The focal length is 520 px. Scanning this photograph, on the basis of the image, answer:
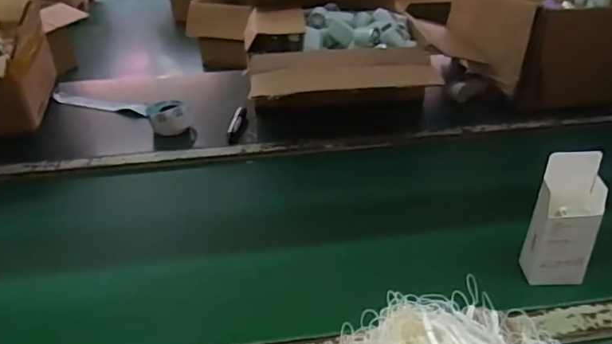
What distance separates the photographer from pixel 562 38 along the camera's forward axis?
894 mm

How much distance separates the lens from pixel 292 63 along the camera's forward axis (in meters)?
0.931

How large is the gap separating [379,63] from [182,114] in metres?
0.368

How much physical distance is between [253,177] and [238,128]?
14.0 centimetres

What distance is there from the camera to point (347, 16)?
109.4 centimetres

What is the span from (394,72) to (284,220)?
37.7 cm

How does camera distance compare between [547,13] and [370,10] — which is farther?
[370,10]

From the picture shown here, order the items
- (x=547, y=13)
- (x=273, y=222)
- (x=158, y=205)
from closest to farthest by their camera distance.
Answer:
1. (x=547, y=13)
2. (x=158, y=205)
3. (x=273, y=222)

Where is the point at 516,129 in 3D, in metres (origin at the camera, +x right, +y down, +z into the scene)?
(0.374, -0.076, 0.914)

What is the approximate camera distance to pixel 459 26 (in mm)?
1158

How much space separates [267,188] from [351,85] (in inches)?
11.79

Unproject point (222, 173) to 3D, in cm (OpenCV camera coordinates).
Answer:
(-16.3, 0.4, 103.2)

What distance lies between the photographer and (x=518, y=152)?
3.028 ft

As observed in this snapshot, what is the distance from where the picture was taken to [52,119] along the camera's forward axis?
103.1 centimetres

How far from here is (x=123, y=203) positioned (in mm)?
939

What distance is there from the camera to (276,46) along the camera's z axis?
1.027 meters

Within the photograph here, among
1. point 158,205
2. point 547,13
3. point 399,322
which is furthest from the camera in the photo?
point 158,205

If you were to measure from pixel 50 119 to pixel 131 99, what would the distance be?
19.5 centimetres

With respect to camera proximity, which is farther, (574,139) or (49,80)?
(49,80)

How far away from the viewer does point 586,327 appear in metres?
0.546

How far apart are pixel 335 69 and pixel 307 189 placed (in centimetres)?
25.6

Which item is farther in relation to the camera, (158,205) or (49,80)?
(49,80)

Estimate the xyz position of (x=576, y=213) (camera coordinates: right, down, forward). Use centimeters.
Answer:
(29.8, 4.6, 56.7)
